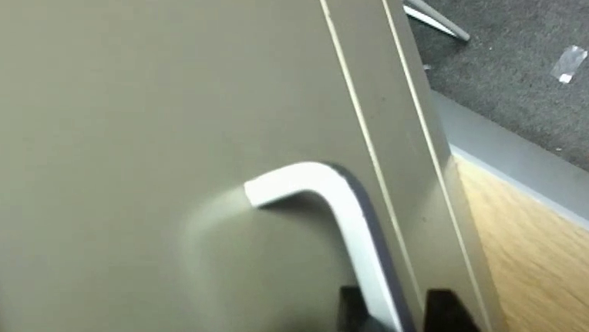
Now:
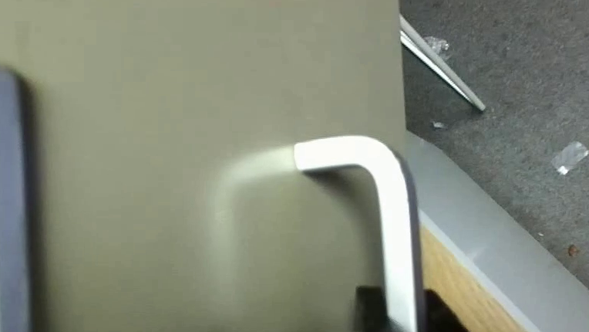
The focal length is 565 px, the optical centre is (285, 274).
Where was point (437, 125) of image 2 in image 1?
[425, 67]
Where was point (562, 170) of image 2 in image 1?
[564, 78]
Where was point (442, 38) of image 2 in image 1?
out of view
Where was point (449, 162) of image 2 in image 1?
[448, 101]
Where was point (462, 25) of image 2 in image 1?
out of view
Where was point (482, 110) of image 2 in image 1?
[466, 40]
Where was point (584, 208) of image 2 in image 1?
out of view
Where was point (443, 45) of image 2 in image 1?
out of view
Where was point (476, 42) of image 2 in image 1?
out of view
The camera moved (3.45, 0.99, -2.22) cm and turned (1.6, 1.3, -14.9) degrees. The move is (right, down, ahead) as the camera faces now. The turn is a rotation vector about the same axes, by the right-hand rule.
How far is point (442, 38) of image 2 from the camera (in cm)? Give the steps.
In image 1: out of view, so can't triangulate
Depth ≈ 128.3 cm
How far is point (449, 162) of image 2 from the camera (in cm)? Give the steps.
In image 1: (448, 101)
Lens distortion: small
Without the rotation = (448, 101) rotated by (-1.6, -1.3, 14.9) degrees = (470, 164)
Shift in x = 470 - 449 = 21 px
Pixels from centre = 470 - 285 = 185 px
Depth = (focal length · move right - pixels from centre · move ahead) / shift = (565 · 3.45 - 185 · (-2.22)) / 21 = (1949.25 - (-410.7)) / 21 = 2359.95 / 21 = 112.4 cm
